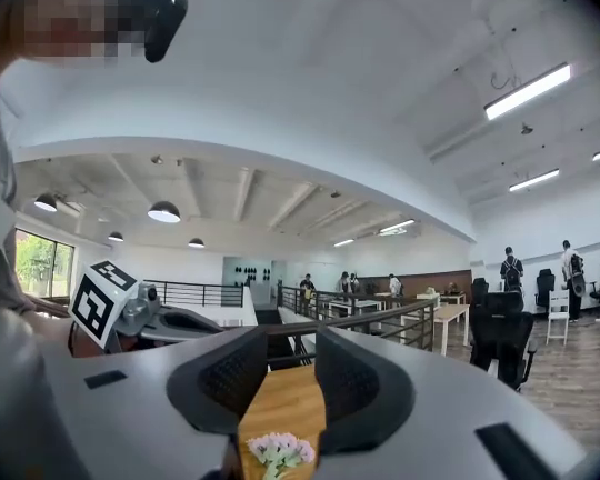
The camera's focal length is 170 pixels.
The surface at (x=139, y=253) lies at roughly 4.92 m from the camera.
Measured point to point, the surface at (x=171, y=160) and the surface at (x=341, y=155) are 3.58 m apart.
In this photo, of the surface at (x=171, y=115) and the surface at (x=341, y=155), the more distant one is the surface at (x=341, y=155).
The surface at (x=288, y=155) appears at a camera distance of 1.18 m.
From the lens, the surface at (x=390, y=141) is about 1.96 m away.
From the viewpoint of this photo, the surface at (x=143, y=275) is 4.84 m away.
The vector from the surface at (x=288, y=155) to the surface at (x=143, y=275) has a length of 7.14 m.
The surface at (x=171, y=115) and the surface at (x=139, y=253) sit about 6.79 m from each other.
